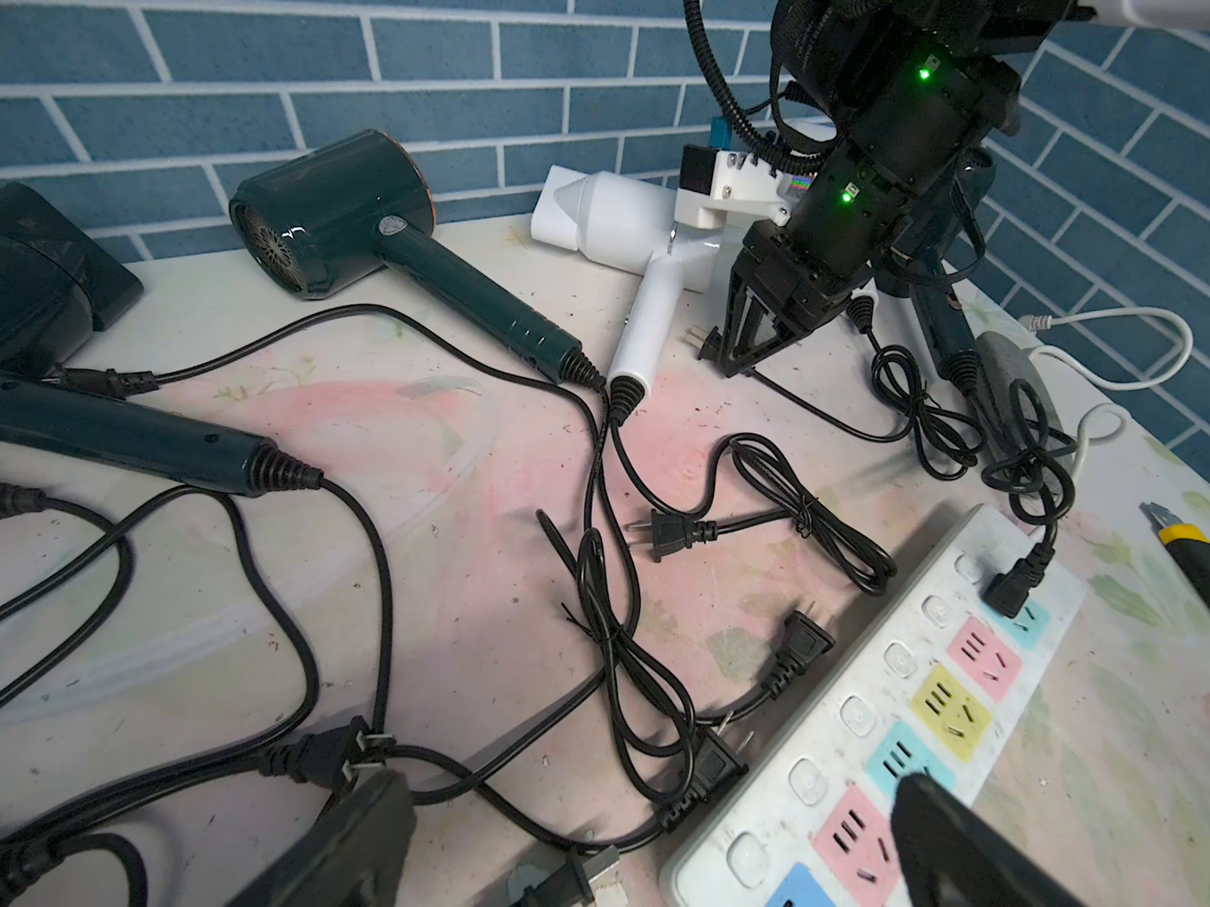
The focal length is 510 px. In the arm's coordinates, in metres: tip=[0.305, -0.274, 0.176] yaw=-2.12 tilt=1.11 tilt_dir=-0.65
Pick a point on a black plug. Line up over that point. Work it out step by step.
Black plug: pixel (324, 760)
Spot straight below the gripper: (580, 838)
Gap right in the image ≈ -0.107 m
Gap up in the image ≈ 0.023 m
Image right, in the arm's axes = (cos(yaw), sin(yaw)) = (cos(-2.12), sin(-2.12)) = (-0.522, -0.853)
Image up, in the arm's axes = (-sin(yaw), cos(yaw)) = (0.853, -0.522)
Move = gap right × image right + gap up × image up = -0.107 × (-0.522, -0.853) + 0.023 × (0.853, -0.522) = (0.075, 0.079) m
New position = tip + move = (0.305, -0.274) + (0.075, 0.079) = (0.380, -0.195) m
Length of the move = √(0.075² + 0.079²) = 0.109 m
Already lined up (within 0.02 m)? 0.109 ≥ 0.02, so no
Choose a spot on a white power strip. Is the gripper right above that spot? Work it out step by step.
White power strip: pixel (919, 704)
Spot straight below the gripper: (580, 838)
Gap right in the image ≈ 0.162 m
Gap up in the image ≈ 0.052 m
Image right, in the arm's axes = (cos(yaw), sin(yaw)) = (cos(-2.12), sin(-2.12)) = (-0.522, -0.853)
Image up, in the arm's axes = (-sin(yaw), cos(yaw)) = (0.853, -0.522)
Move = gap right × image right + gap up × image up = 0.162 × (-0.522, -0.853) + 0.052 × (0.853, -0.522) = (-0.040, -0.165) m
New position = tip + move = (0.305, -0.274) + (-0.040, -0.165) = (0.265, -0.439) m
Length of the move = √((-0.040)² + (-0.165)²) = 0.170 m
Lined up (within 0.02 m)? 0.170 ≥ 0.02, so no
